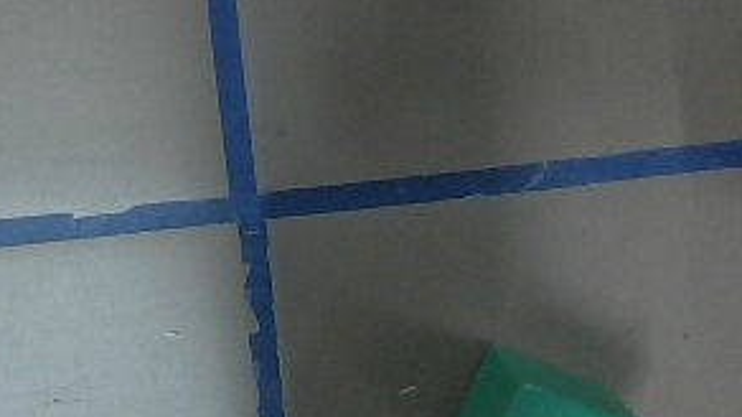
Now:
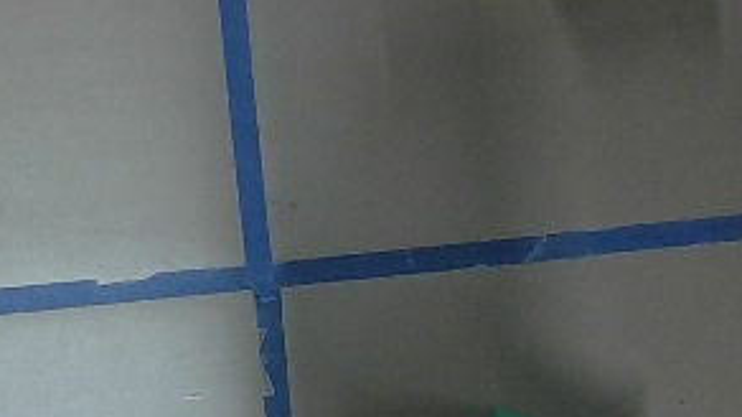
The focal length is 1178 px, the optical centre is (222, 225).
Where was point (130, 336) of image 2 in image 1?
[108, 272]
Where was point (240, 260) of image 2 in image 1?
[223, 191]
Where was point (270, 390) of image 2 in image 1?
[256, 327]
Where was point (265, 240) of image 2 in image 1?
[249, 169]
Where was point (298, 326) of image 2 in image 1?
[284, 260]
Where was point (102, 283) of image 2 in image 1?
[78, 216]
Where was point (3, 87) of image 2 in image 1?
out of view
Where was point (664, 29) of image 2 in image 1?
out of view
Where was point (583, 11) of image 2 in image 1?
out of view
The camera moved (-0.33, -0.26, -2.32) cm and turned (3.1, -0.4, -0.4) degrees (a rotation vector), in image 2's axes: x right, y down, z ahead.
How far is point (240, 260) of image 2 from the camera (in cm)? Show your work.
Same point in image 1: (223, 191)
Lens distortion: small
Corrected for the turn = (223, 191) rotated by (-3.1, 0.4, 0.4) degrees = (231, 255)
Shift in x = 231 - 240 = -9 px, too small to triangulate
Estimated depth ≈ 44.2 cm
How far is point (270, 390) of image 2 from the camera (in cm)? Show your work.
Same point in image 1: (256, 327)
Lens distortion: small
Corrected for the turn = (256, 327) rotated by (-3.1, 0.4, 0.4) degrees = (264, 392)
Shift in x = 264 - 270 = -6 px, too small to triangulate
Estimated depth ≈ 44.8 cm
